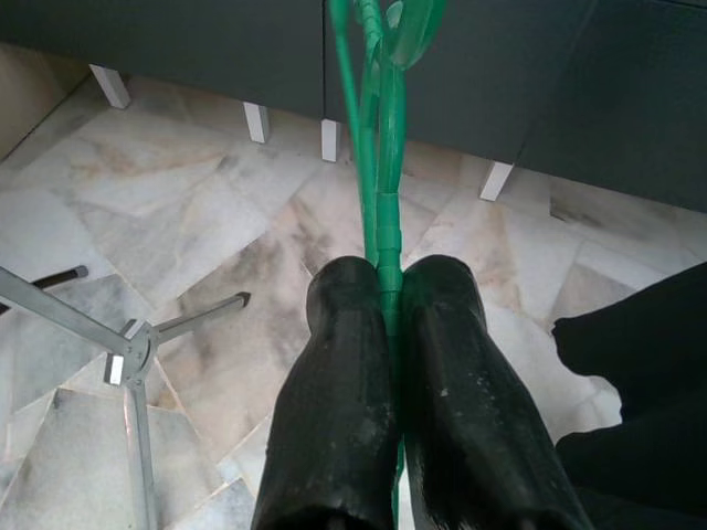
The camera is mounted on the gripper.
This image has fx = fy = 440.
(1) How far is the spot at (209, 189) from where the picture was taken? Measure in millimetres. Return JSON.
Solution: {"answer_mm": 997}
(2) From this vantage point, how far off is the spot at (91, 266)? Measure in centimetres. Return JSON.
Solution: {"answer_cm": 89.4}
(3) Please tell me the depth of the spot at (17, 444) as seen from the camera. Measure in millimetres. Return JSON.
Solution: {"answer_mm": 732}
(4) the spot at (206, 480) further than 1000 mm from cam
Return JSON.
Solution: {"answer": false}
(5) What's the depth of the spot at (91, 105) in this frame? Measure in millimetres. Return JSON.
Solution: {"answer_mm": 1097}
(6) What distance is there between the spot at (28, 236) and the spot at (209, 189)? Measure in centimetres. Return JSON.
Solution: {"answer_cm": 38.3}
